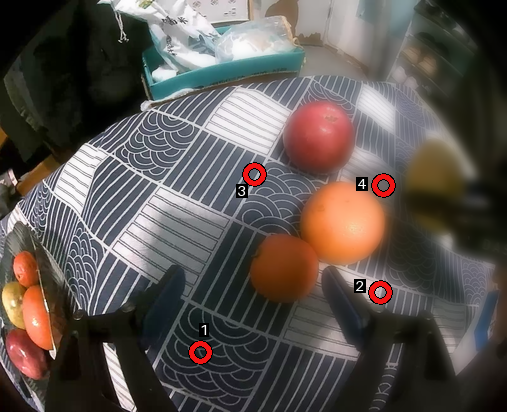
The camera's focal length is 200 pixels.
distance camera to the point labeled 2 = 13.8 cm
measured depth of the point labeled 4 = 18.5 cm
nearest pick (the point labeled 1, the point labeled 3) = the point labeled 1
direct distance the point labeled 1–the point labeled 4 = 24.1 cm
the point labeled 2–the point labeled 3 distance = 16.2 cm
